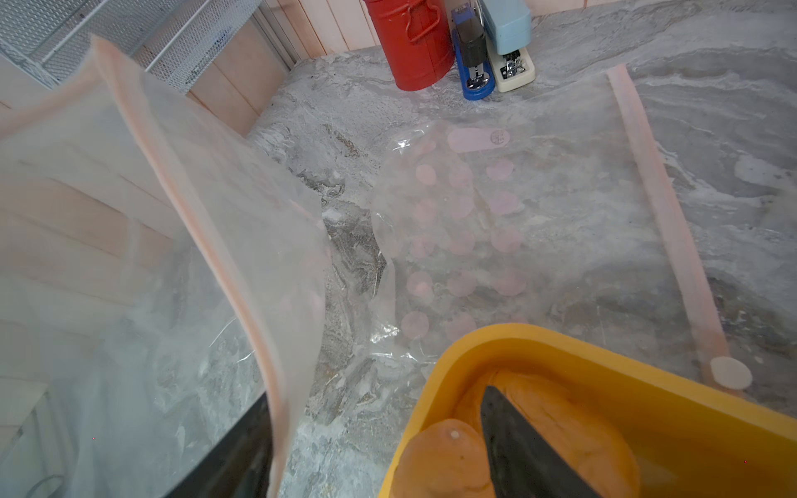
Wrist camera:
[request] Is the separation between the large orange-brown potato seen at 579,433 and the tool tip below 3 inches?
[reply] No
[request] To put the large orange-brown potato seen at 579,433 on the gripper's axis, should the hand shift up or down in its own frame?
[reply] Down
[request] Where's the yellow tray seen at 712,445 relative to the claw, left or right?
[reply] Right
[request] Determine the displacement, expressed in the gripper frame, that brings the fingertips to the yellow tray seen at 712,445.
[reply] Right 6.3 inches; down 2.2 inches; forward 0.8 inches
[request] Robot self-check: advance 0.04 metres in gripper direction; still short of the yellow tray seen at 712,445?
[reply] No
